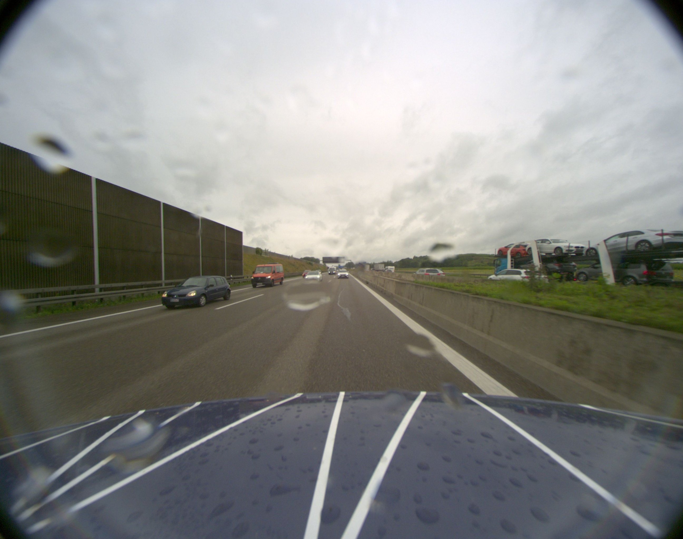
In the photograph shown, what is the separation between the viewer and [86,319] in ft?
31.8

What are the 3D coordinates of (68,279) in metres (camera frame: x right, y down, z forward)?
(-14.00, 0.40, 12.24)

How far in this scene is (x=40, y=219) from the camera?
11.2 m

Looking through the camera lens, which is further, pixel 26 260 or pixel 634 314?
pixel 26 260

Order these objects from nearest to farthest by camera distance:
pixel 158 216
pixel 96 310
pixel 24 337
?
pixel 24 337 < pixel 96 310 < pixel 158 216

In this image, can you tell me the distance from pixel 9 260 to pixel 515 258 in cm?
3255

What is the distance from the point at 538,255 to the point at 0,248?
103 feet

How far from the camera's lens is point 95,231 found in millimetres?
13670

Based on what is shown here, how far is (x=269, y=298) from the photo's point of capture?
1435 cm

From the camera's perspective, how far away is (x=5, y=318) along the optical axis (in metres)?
8.88

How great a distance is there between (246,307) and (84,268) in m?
10.0

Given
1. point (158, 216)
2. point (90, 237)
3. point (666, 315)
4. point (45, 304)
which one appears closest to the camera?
point (666, 315)

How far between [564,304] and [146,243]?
2231 centimetres

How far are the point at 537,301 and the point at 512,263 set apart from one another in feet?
70.0

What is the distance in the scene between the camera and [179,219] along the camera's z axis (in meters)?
20.5

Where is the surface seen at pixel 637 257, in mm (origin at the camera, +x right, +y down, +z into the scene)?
(15901, -780, 12950)

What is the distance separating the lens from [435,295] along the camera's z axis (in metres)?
6.41

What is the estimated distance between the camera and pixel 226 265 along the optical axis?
28.6 meters

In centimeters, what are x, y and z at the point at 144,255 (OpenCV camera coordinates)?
(-1399, -117, 1693)

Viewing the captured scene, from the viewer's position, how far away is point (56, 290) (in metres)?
10.8

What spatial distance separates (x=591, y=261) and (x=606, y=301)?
54.7 ft

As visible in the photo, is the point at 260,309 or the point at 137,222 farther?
the point at 137,222

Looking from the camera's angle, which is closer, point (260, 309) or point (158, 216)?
point (260, 309)
